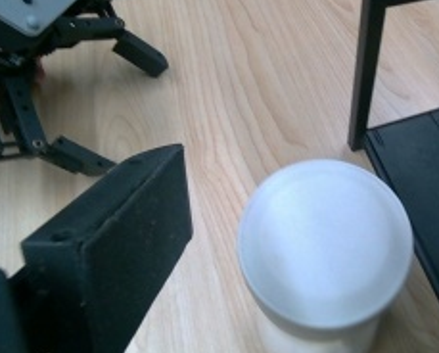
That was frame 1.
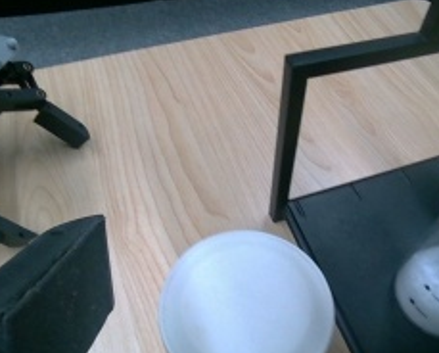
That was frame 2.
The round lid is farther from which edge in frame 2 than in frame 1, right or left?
Right
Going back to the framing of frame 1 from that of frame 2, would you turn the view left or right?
Left
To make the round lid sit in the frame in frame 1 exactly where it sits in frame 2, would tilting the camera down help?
No
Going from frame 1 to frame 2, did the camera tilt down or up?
Up
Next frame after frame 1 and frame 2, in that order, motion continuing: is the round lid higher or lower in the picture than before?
Lower
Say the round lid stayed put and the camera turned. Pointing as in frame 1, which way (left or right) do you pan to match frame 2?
Right
